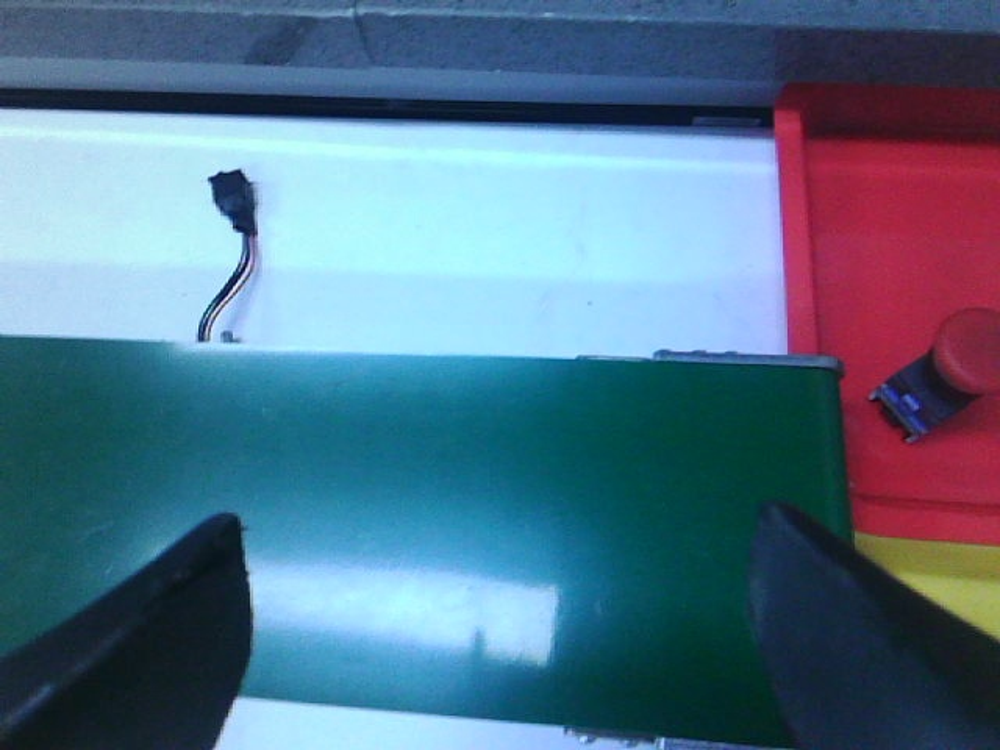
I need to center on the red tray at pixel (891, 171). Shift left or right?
right
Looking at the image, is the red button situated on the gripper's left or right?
right
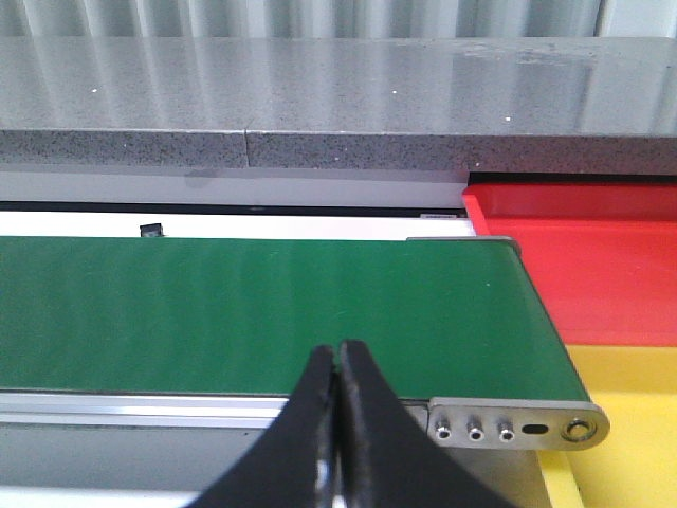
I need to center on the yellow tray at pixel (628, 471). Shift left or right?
right
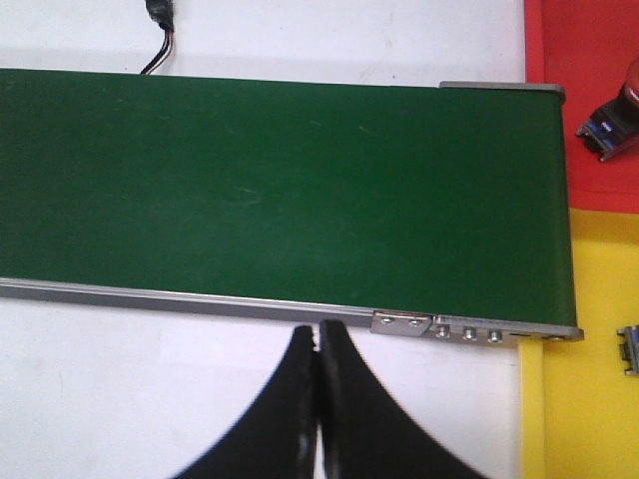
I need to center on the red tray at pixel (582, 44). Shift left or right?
right
